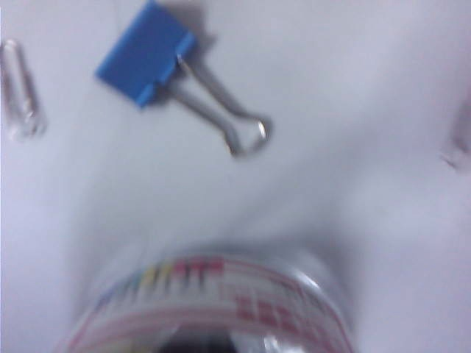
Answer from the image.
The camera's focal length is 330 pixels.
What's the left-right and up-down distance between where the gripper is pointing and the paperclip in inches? Left by 2.2 inches, up by 2.0 inches.
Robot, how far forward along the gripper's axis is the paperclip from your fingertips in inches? About 1.3 inches.
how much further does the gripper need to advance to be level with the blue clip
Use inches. About 1.2 inches.
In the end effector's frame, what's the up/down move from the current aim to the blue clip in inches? Up by 2.5 inches.
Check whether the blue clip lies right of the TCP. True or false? False.
